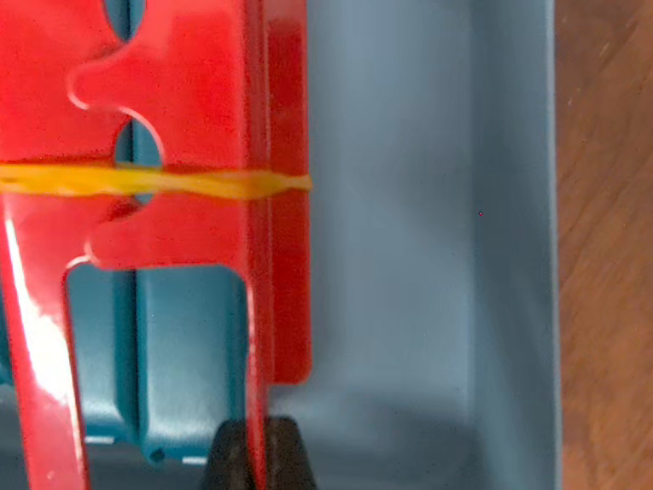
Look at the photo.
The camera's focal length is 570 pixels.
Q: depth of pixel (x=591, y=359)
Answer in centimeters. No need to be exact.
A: Close to 17 cm.
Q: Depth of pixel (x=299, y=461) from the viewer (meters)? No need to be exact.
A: I'd say 0.09 m.
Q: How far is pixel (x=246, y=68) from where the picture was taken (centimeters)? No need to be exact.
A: It's roughly 9 cm from the lens.
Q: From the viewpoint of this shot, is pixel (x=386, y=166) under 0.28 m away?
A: Yes.
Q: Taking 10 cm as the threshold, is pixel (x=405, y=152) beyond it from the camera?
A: Yes.
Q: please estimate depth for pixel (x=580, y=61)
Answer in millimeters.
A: 159 mm from the camera.
